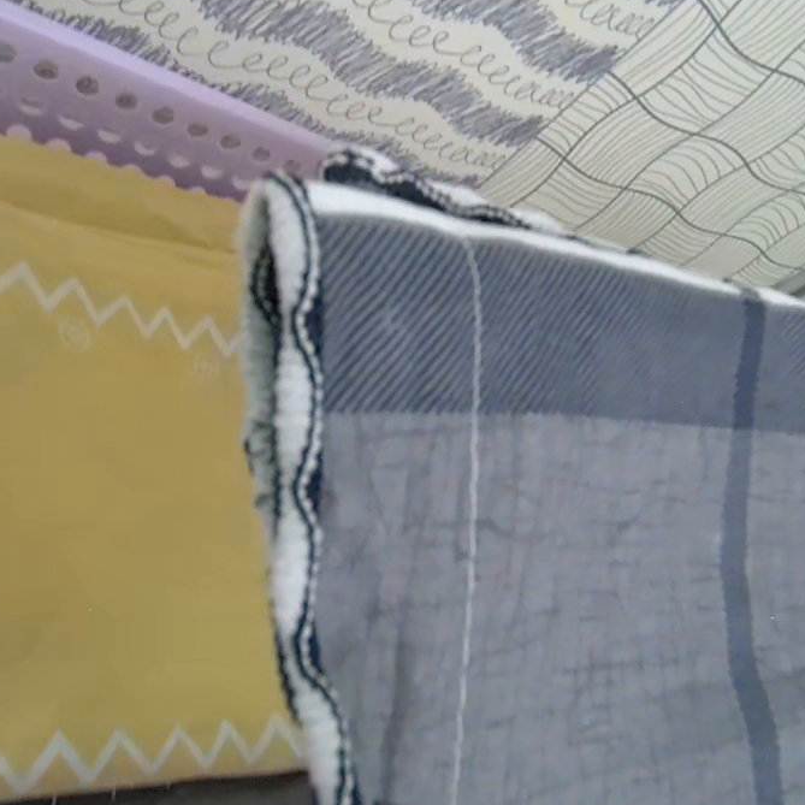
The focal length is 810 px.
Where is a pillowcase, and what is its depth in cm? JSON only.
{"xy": [81, 668], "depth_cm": 22.7}
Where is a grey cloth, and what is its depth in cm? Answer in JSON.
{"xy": [691, 537], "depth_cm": 14.0}
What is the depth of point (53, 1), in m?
0.356
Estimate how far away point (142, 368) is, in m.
0.274
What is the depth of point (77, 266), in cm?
27.1
